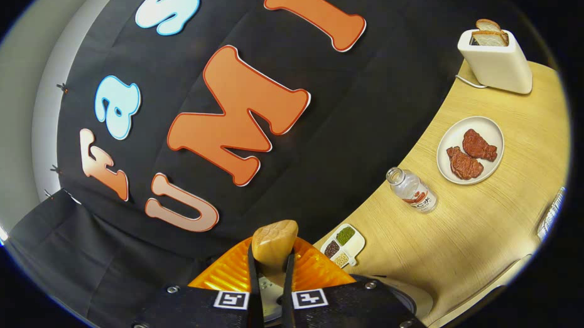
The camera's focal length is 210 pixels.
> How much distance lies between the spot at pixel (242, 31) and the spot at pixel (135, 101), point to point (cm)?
Best guess: 41.5cm.
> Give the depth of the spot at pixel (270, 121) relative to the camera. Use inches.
21.0in or so.
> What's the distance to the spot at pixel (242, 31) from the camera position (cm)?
It's roughly 41.1cm from the lens.
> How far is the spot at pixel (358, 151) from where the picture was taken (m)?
Somewhere near 0.607m.
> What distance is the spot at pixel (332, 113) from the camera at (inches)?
Its depth is about 21.4in.
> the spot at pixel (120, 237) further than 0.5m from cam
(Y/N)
Y
